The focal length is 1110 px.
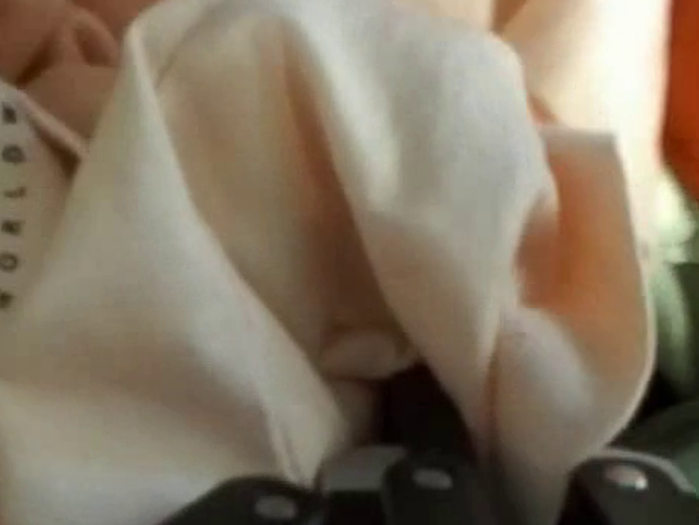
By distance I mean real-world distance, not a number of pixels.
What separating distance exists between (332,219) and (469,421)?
0.106ft

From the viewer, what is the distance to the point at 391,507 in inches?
4.80

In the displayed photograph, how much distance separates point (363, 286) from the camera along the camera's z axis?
154mm

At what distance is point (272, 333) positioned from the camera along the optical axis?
14.4 cm

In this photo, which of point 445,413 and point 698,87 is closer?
point 445,413

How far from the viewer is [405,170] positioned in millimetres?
144

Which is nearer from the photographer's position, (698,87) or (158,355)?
(158,355)

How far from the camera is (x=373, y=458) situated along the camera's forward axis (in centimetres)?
14.3

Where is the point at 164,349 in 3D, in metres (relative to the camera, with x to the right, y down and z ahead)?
(-0.023, 0.011, 0.136)

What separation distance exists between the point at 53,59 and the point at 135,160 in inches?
1.45

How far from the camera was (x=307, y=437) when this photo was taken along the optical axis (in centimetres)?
14.4

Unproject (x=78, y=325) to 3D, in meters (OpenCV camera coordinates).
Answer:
(-0.034, 0.008, 0.137)

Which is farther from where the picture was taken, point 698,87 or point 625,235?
point 698,87

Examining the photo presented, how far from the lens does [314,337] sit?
0.498 feet

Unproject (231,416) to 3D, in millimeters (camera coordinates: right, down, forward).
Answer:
(-15, 19, 137)

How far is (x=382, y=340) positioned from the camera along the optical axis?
153mm

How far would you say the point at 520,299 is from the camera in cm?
15.2

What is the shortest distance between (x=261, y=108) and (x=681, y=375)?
0.182m

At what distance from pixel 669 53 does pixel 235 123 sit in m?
0.118

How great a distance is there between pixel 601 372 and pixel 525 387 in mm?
10

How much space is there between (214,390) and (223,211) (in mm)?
25
